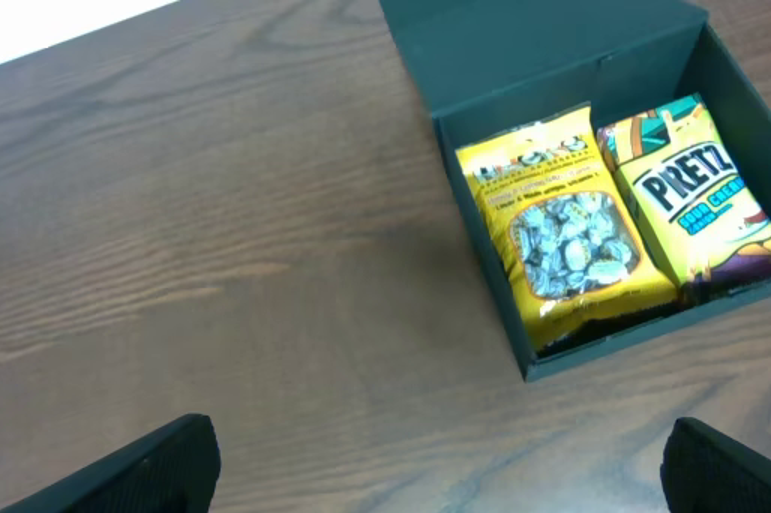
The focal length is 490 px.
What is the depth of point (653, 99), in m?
0.392
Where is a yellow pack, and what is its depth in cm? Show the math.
Location: (717, 245)
Edge pixels: (639, 227), (738, 175)
Size in pixels = sqrt((738 - 639)**2 + (227 - 175)**2) = 112 px
Physical size ~ 7.3 cm
Distance from the camera = focal length * physical size / size in pixels = 490 * 7.3 / 112 = 31.9 cm
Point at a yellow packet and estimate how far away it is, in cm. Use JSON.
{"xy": [584, 275], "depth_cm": 33.5}
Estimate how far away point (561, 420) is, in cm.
33.6
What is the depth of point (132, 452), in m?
0.074
